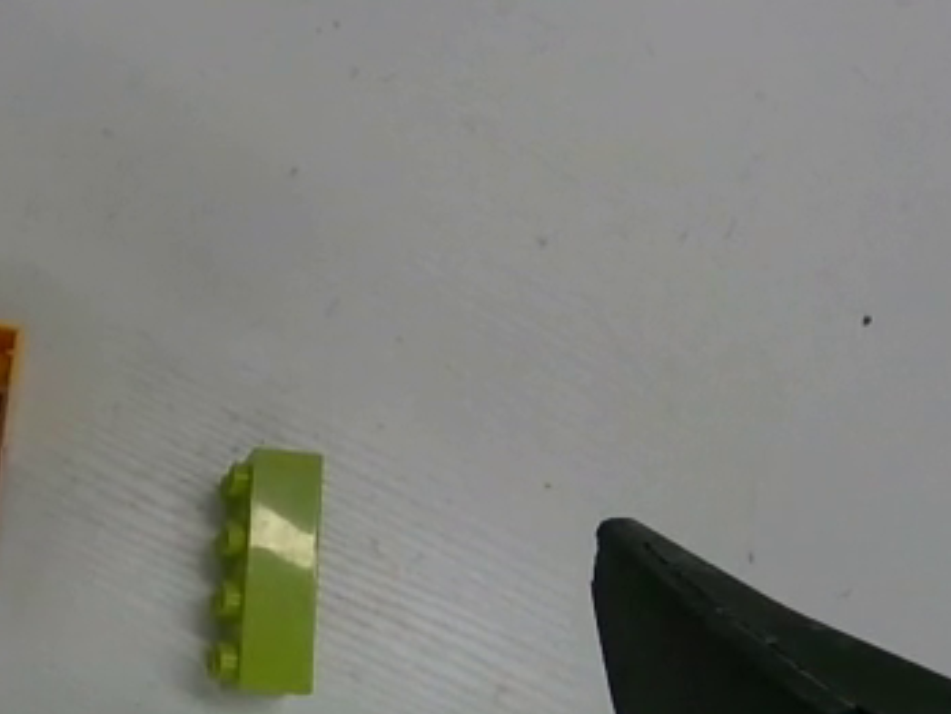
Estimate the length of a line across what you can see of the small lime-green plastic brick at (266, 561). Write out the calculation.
Actual span ≈ 6.3 cm
Edges: (259, 693), (272, 451)
Apparent span = √((272 − 259)² + (693 − 451)²) = 242 px
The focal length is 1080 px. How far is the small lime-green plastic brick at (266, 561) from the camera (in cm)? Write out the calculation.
Distance from the camera = focal length × actual span ÷ apparent span = 1080 × 6.3 ÷ 242 = 28.1 cm
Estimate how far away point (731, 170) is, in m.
0.392
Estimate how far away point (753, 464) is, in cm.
36.3
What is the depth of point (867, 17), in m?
0.430
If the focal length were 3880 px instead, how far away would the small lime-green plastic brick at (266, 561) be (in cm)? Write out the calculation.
Distance from the camera = focal length × actual span ÷ apparent span = 3880 × 6.3 ÷ 242 = 101.0 cm
